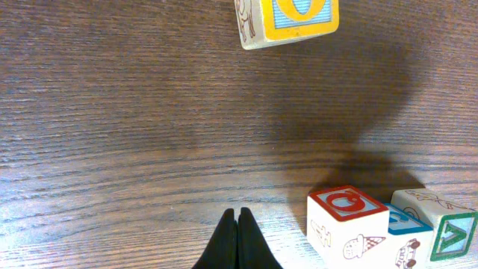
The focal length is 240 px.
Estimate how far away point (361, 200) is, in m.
0.128
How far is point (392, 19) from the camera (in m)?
0.130
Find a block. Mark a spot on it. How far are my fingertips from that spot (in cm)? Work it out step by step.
Where the fingertips would meet: at (237, 220), depth ≈ 9.5 cm
Block: at (276, 22), depth ≈ 8.4 cm
Forward = object depth - fingertip depth = 8.4 - 9.5 = -1.1 cm
Right of the fingertips ≈ 1.4 cm
Down from the fingertips ≈ -7.3 cm
Distance = √(forward² + right² + down²) = √((-1.1)² + 1.4² + (-7.3)²) = 7.5 cm
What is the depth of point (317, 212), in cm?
12.9
